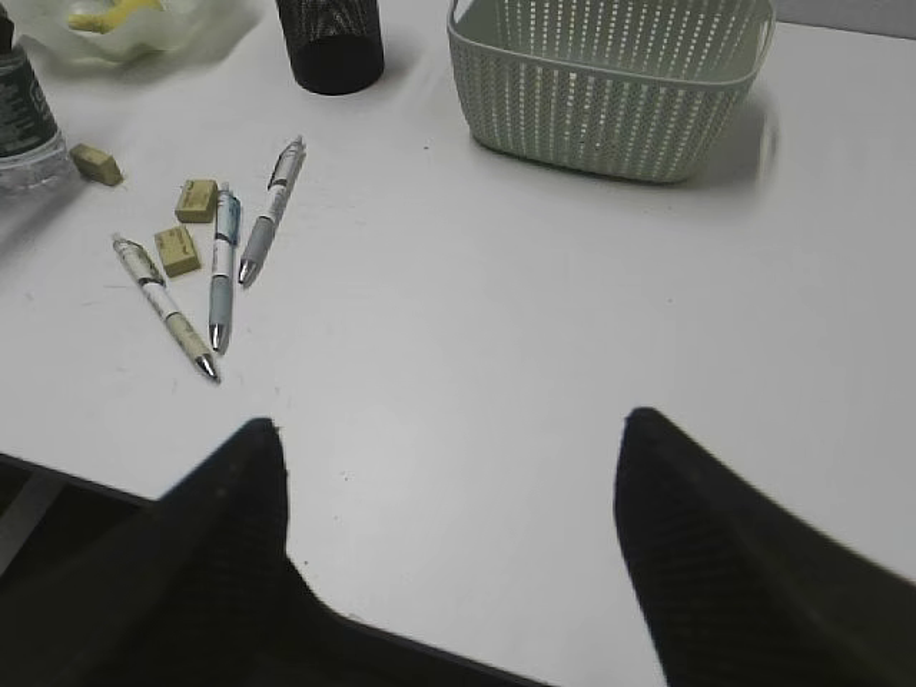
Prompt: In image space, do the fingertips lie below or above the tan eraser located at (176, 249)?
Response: below

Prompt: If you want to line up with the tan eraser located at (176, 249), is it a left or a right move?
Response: left

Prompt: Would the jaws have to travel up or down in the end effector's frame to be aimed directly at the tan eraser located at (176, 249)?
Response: down

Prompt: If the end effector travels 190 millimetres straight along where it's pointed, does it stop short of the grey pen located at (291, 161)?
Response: yes

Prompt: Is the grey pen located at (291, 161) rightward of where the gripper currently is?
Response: no

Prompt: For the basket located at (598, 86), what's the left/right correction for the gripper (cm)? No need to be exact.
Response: 10 centimetres right

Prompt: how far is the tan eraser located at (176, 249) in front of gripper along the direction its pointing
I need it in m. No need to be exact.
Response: 0.33 metres

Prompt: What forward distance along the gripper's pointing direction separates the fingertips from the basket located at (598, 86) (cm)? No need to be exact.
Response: 35 centimetres

